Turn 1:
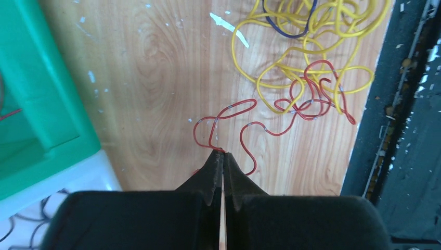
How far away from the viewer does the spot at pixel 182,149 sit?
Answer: Roughly 189 mm.
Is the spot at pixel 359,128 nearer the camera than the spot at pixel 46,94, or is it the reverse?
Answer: The spot at pixel 46,94 is the nearer one.
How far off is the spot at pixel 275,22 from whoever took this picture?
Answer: It's about 153 mm away.
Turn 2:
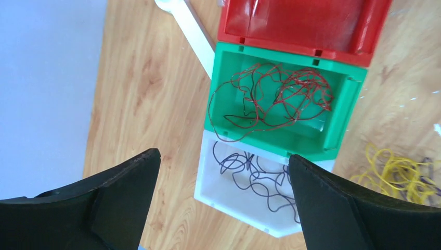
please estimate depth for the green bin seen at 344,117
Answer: It's about 280 mm away.
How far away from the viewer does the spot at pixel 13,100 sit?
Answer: Around 395 mm.
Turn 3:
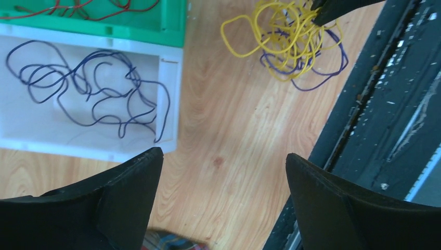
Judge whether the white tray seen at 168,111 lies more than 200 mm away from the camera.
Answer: Yes.
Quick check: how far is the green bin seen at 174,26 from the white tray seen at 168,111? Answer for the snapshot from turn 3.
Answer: About 90 mm, straight-line.
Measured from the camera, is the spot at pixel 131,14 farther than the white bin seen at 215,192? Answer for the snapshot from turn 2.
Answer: Yes.
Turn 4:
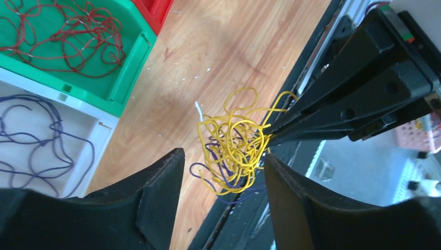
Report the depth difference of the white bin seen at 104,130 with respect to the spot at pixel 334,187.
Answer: Approximately -246 mm.
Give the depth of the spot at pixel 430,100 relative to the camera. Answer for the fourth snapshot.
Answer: I'd estimate 130 mm.
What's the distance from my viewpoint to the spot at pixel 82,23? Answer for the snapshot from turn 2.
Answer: That's 430 mm.
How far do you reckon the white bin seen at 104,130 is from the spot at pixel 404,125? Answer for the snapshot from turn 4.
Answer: I get 724 mm.
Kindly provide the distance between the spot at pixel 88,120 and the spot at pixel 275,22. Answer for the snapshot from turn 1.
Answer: approx 143 mm
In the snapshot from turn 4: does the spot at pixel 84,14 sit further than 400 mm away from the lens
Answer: No.
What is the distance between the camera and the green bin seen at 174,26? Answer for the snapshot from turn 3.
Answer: Estimated at 231 mm.
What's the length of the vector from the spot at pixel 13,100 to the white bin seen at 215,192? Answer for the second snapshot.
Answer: I get 395 mm.
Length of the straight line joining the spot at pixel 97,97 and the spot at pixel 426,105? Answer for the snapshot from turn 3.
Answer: 419 mm or so.
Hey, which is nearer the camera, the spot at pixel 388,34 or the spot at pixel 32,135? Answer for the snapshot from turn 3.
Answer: The spot at pixel 32,135.
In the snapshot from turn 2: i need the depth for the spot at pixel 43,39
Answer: I'd say 389 mm.
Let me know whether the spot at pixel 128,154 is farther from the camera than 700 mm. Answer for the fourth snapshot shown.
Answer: No.
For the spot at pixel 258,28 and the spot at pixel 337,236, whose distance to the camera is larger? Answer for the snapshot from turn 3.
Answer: The spot at pixel 258,28 is farther.
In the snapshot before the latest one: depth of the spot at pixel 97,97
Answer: Roughly 282 mm.
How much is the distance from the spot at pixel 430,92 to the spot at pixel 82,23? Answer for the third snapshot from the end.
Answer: My estimate is 570 mm.
